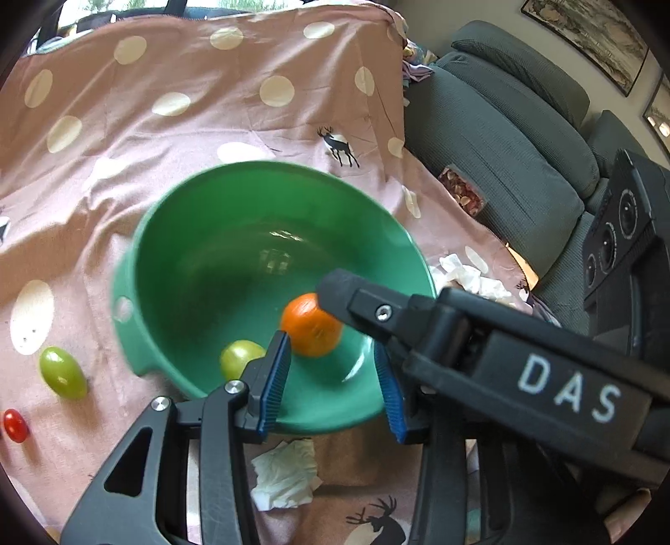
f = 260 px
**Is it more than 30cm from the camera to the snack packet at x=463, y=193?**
yes

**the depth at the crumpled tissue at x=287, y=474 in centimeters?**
12.4

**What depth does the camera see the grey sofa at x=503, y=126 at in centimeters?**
53.1

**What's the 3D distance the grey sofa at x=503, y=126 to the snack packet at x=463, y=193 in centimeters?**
31.3

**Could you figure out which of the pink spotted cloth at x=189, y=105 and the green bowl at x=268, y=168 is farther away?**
pink spotted cloth

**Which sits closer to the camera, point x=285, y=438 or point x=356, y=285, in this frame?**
point x=356, y=285

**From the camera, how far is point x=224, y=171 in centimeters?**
17.8

